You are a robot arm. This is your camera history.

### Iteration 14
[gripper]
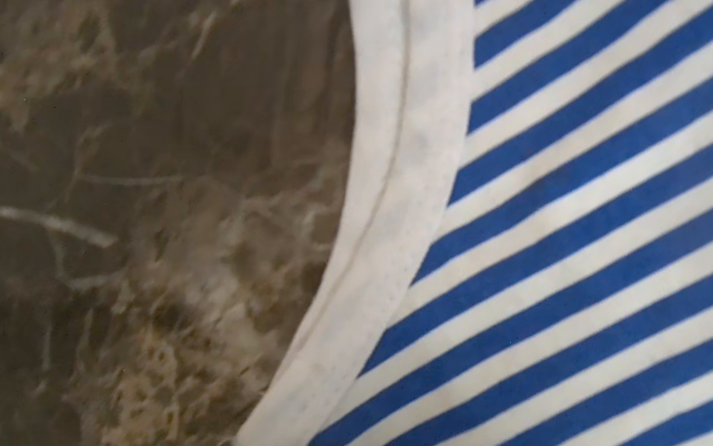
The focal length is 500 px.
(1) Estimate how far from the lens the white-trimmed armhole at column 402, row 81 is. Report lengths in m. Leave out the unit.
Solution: 0.102
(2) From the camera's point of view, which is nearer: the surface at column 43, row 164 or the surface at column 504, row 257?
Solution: surface at column 504, row 257

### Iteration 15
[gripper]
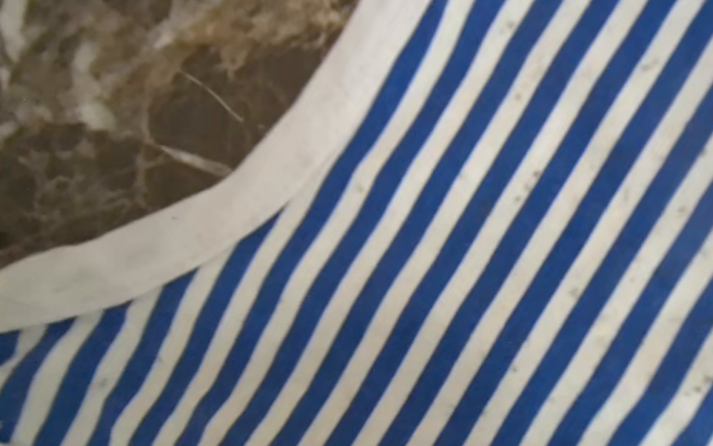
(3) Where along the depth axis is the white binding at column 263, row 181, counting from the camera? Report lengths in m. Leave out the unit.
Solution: 0.117
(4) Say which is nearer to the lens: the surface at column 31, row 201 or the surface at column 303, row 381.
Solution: surface at column 303, row 381

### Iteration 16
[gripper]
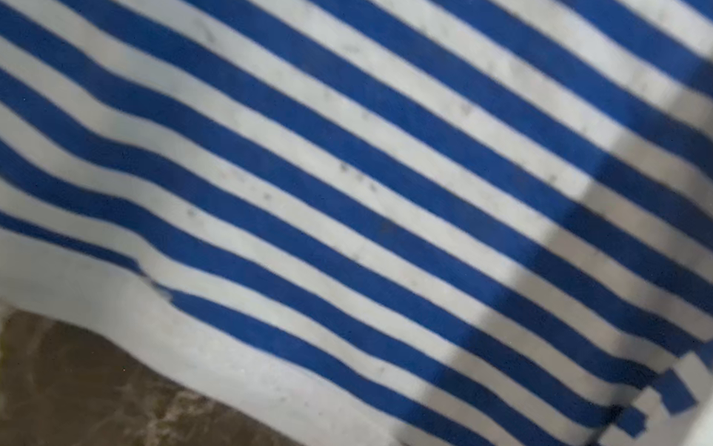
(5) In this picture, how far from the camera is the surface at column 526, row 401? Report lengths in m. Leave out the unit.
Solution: 0.089

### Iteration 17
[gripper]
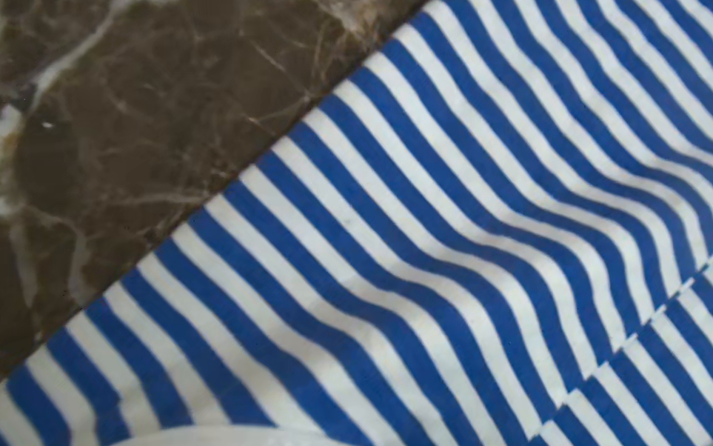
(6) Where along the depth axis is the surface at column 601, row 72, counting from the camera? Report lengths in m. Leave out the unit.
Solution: 0.122
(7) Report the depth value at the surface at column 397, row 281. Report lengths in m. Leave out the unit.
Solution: 0.113
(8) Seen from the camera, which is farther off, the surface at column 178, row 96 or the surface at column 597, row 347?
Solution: surface at column 178, row 96
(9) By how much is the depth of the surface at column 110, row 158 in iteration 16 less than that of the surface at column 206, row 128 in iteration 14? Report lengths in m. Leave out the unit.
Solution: 0.026

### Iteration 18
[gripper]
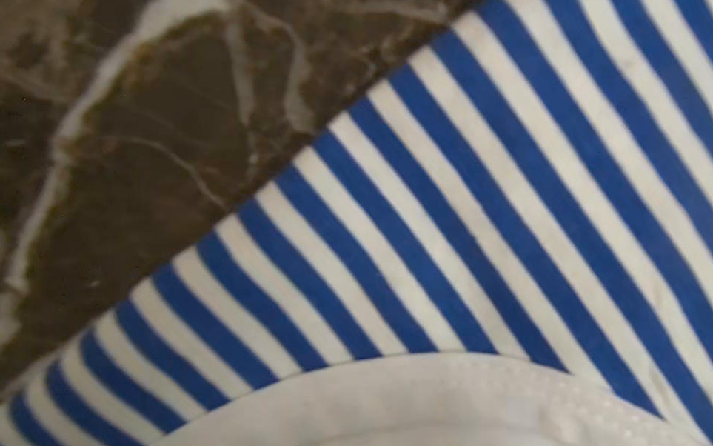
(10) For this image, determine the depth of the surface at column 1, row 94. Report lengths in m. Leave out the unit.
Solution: 0.123
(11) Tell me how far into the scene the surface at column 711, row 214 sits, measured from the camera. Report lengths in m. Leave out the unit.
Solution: 0.079
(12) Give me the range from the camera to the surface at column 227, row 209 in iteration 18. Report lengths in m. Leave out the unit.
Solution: 0.111
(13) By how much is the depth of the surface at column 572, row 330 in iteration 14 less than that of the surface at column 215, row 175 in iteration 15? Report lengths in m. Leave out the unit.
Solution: 0.036
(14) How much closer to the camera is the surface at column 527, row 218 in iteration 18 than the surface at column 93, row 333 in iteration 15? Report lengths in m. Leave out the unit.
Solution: 0.038
